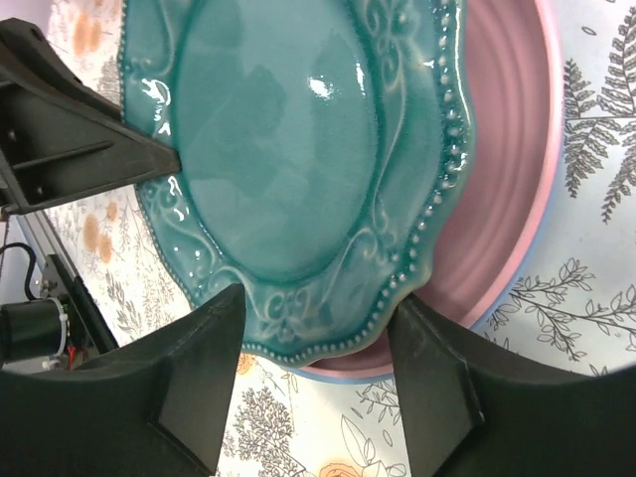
How far away from the viewer does pixel [409, 115] sit? 112 mm
How far away from the viewer does the pinkish plate @ [507, 190] sit? 132 mm
How far away from the viewer does pixel [190, 319] sit? 105 mm
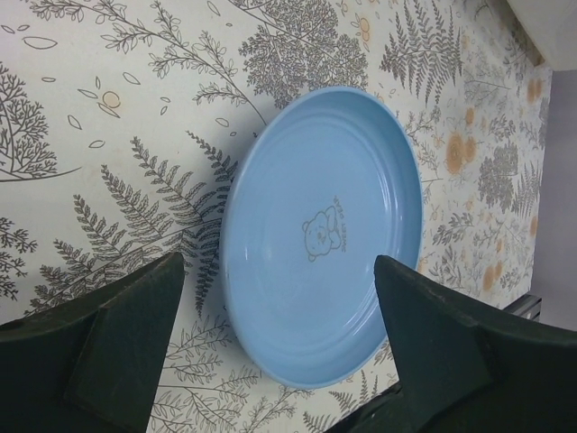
How far away from the viewer does the round light blue plate @ [325, 234] sit? 256 mm
How far away from the viewer does pixel [427, 287] sit? 103 mm
How far away from the viewer does pixel [526, 153] sit? 562 mm
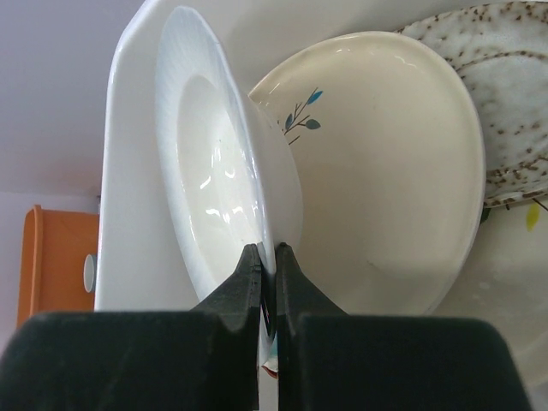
How far away from the viewer does the glossy glazed white plate @ [214, 171] sit? 224 mm
How far away from the viewer does pixel [85, 265] sit? 634 mm
How far away from the viewer does pixel [527, 376] sit? 137 mm
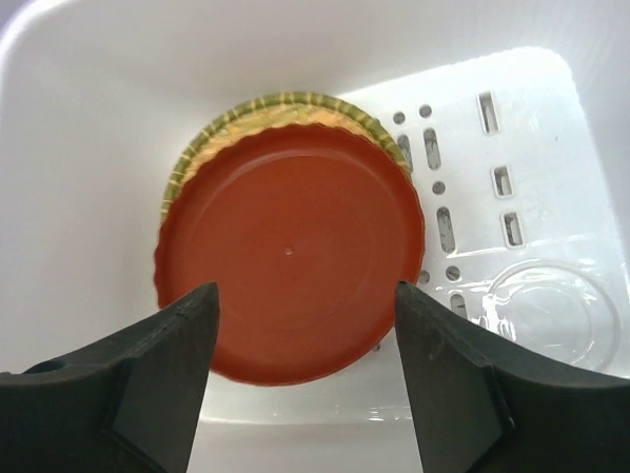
How far away from the viewer does the yellow woven-pattern plate @ [278, 106] sit? 316 mm
How far away from the viewer does pixel [363, 164] sit? 278 mm
How far away from the viewer does pixel [568, 144] sit? 259 mm
